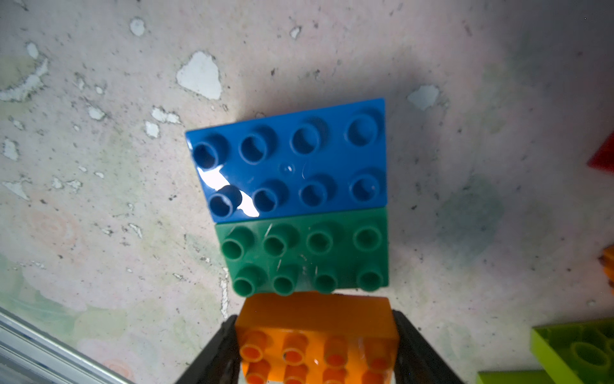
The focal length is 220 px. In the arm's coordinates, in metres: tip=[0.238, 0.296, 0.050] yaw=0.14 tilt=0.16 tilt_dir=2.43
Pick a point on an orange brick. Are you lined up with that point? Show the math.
Orange brick: at (315, 310)
Where the gripper would land: (311, 321)
Offset right in the picture ≈ 0.003 m
Offset up in the picture ≈ 0.011 m
Picture right, in the arm's axes = (cos(yaw), sin(yaw)) = (cos(0.14), sin(0.14)) = (0.990, 0.140)
Picture up, in the arm's axes = (-sin(yaw), cos(yaw)) = (-0.140, 0.990)
Move = offset right × picture right + offset up × picture up = 0.003 × (0.990, 0.140) + 0.011 × (-0.140, 0.990) = (0.001, 0.011) m
New position = tip + move = (0.238, 0.296) + (0.001, 0.011) = (0.239, 0.307) m
Distance to move = √(0.001² + 0.011²) = 0.011 m
Lined up (within 0.02 m)? 0.011 < 0.02, so yes
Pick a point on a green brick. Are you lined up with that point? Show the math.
Green brick: at (306, 252)
Where the gripper would land: (311, 321)
Offset right in the picture ≈ -0.001 m
Offset up in the picture ≈ 0.035 m
Picture right, in the arm's axes = (cos(yaw), sin(yaw)) = (cos(0.14), sin(0.14)) = (0.990, 0.140)
Picture up, in the arm's axes = (-sin(yaw), cos(yaw)) = (-0.140, 0.990)
Move = offset right × picture right + offset up × picture up = -0.001 × (0.990, 0.140) + 0.035 × (-0.140, 0.990) = (-0.006, 0.035) m
New position = tip + move = (0.238, 0.296) + (-0.006, 0.035) = (0.232, 0.331) m
Distance to move = √((-0.006)² + 0.035²) = 0.036 m
Lined up (within 0.02 m)? 0.036 ≥ 0.02, so no
